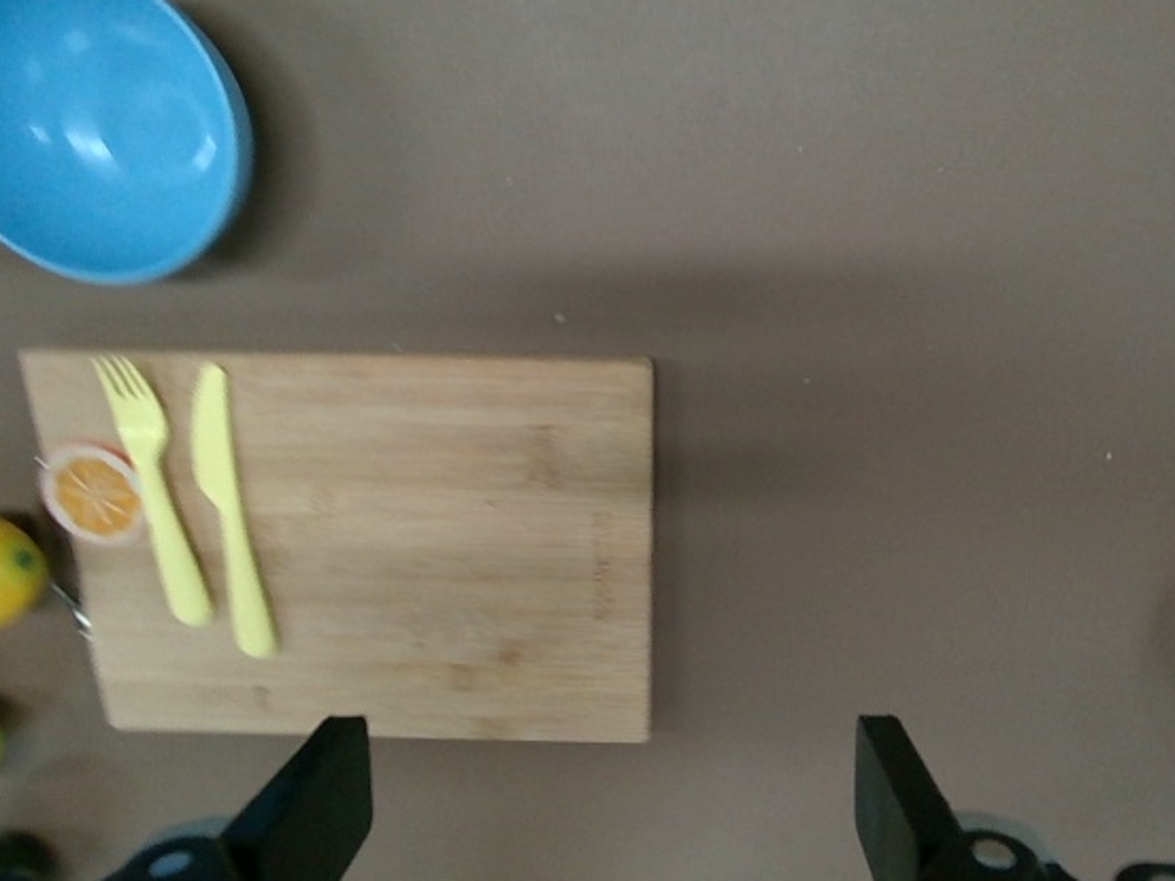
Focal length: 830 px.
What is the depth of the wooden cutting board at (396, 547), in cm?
46.7
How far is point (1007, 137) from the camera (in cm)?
40.2
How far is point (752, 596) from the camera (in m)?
0.483
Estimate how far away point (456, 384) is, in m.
0.432
